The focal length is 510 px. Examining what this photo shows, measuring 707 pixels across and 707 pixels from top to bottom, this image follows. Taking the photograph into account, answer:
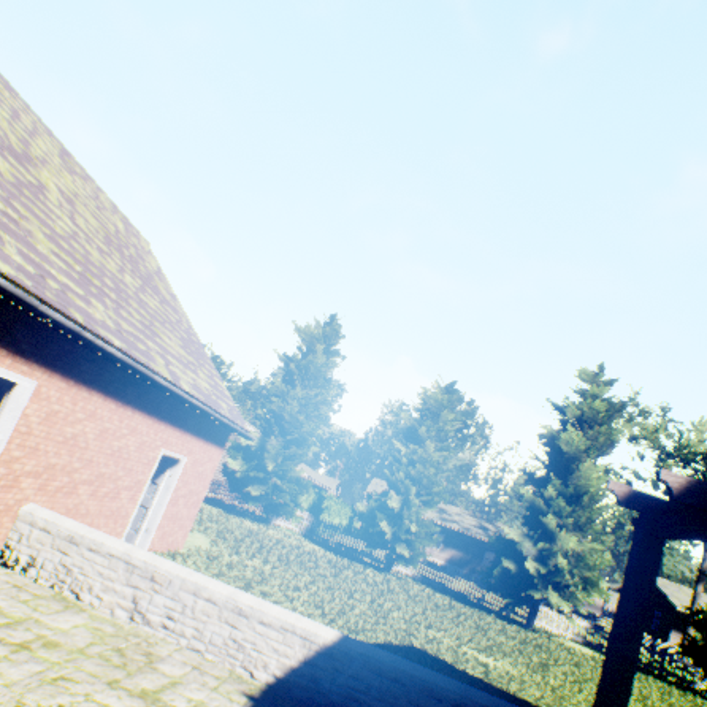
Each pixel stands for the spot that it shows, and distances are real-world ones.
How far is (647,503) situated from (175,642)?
560 cm

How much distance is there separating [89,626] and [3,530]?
2021mm

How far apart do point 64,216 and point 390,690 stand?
8.79m

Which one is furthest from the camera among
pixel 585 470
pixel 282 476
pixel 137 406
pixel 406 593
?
pixel 282 476

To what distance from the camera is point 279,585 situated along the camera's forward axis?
12.1 metres

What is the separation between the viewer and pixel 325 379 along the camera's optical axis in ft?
96.7

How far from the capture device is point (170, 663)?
5440 mm

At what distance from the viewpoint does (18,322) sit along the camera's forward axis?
597 cm

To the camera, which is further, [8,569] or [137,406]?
[137,406]

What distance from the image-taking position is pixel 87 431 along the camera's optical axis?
769 cm

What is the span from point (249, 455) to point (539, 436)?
15549 mm

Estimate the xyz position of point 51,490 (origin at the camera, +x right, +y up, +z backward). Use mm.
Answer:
(-4413, -2033, -7248)

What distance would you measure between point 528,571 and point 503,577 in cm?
153

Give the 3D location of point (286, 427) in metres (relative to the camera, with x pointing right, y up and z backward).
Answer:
(-3.66, -4.13, -27.29)

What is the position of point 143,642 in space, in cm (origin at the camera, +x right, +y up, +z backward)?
(-249, -345, -573)

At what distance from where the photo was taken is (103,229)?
1117 centimetres

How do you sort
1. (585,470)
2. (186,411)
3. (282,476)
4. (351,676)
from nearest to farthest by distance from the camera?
(351,676)
(186,411)
(585,470)
(282,476)

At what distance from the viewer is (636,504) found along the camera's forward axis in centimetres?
378

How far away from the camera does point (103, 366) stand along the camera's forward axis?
25.1 ft

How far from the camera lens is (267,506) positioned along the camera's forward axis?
2674cm

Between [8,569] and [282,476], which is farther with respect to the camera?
[282,476]

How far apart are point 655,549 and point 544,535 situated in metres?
23.6

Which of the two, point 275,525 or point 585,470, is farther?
point 275,525
